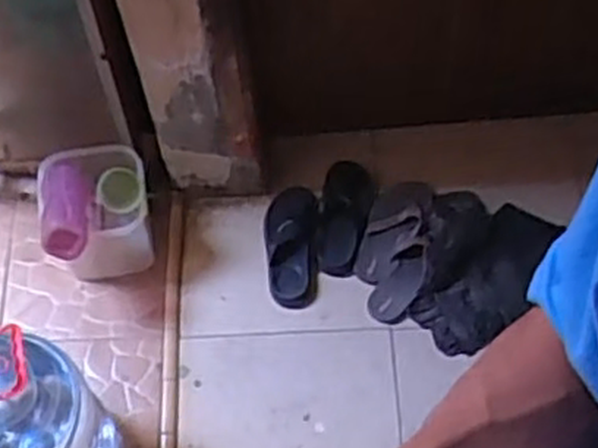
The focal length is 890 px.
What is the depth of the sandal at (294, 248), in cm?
165.7
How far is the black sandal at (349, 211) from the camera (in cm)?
169.9
